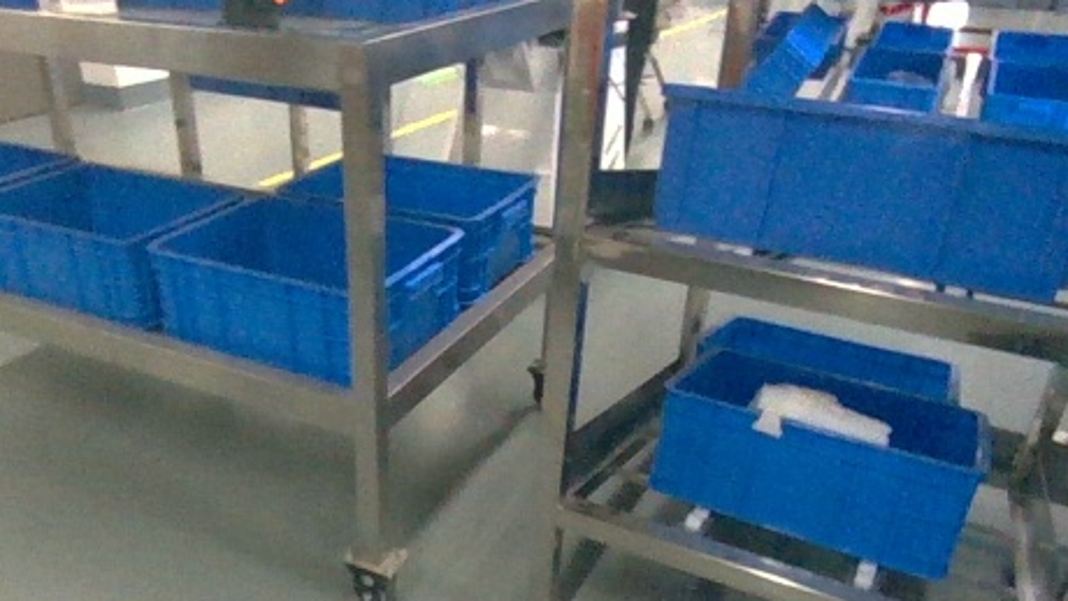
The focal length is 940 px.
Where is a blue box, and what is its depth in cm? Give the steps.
Pixel: (890, 504)
Opposite edges: (665, 413), (971, 500)
Apparent size = √((971 − 665)² + (500 − 413)²) = 318 px
True size ≈ 41.0 cm
Distance from the camera = focal length × true size / apparent size = 940 × 41.0 / 318 = 121.2 cm
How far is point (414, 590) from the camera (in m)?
1.629
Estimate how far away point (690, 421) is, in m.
1.355
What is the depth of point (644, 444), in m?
1.673
